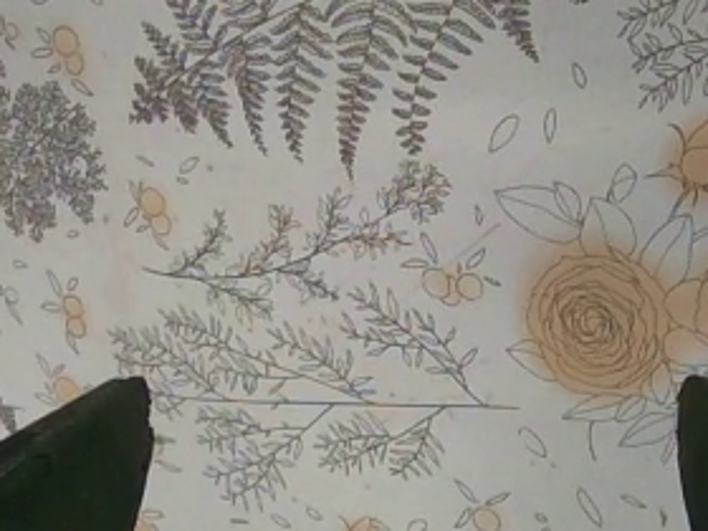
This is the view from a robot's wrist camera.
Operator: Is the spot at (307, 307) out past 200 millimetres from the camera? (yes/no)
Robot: yes
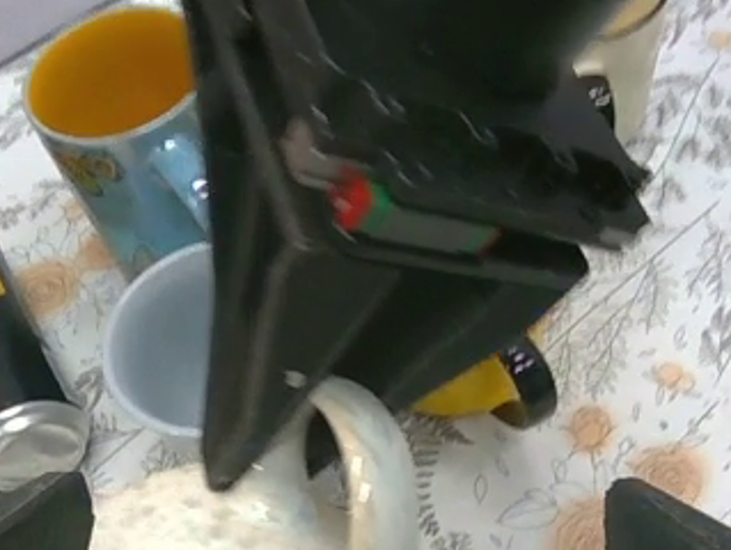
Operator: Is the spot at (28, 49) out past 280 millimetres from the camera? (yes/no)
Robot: yes
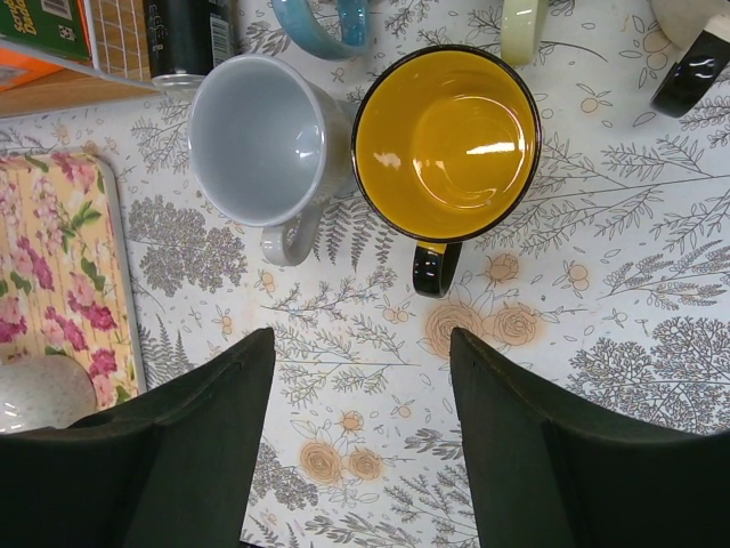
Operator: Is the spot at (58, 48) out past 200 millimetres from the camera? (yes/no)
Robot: yes
